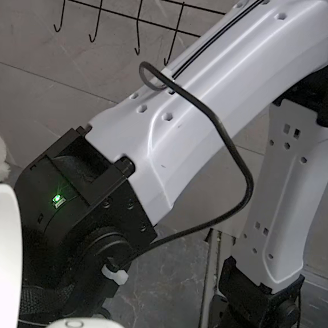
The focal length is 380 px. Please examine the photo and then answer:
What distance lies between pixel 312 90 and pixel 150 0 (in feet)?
1.485

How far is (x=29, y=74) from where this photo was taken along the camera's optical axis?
79.3 cm

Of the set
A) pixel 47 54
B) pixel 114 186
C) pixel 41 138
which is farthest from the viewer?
pixel 41 138

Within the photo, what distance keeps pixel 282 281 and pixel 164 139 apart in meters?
0.289

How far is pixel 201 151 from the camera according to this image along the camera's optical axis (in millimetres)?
253

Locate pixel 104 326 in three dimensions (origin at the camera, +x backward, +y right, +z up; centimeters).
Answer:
(-8.6, -1.4, -3.5)

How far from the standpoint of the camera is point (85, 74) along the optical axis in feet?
2.538

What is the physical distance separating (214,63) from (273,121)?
147 mm

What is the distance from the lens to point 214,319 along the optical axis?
1.877 ft

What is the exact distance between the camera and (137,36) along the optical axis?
0.733 metres

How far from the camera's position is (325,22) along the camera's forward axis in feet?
0.894

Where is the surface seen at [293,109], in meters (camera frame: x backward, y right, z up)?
(-0.359, 0.108, 0.043)

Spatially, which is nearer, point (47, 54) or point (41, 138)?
point (47, 54)

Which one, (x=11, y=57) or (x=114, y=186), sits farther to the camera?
(x=11, y=57)

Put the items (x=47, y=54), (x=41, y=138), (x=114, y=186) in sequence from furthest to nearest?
(x=41, y=138)
(x=47, y=54)
(x=114, y=186)

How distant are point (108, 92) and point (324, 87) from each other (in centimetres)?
51.1

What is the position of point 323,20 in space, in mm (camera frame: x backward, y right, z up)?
(-271, 98, 85)

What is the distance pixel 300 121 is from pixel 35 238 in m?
0.247

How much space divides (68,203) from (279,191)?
0.246 m

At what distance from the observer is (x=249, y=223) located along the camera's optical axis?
0.440 meters

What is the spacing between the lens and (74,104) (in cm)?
79.6

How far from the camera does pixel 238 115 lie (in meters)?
0.265
